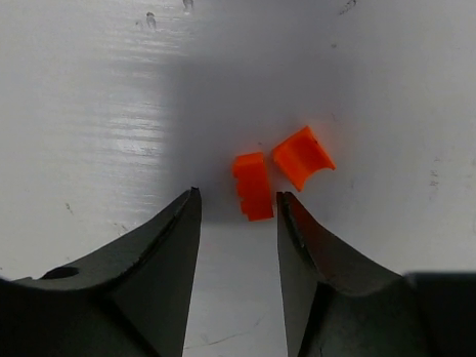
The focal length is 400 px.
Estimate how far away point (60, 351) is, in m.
0.051
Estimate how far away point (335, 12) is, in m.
0.126
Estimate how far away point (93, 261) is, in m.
0.082
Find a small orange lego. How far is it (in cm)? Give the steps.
Pixel: (299, 157)
Endpoints: (284, 172), (321, 147)
Apparent size = √((321 − 284)² + (172 − 147)²) = 45 px
Physical size ≈ 1.6 cm
Depth = focal length × physical size / apparent size = 400 × 1.6 / 45 = 14.2 cm
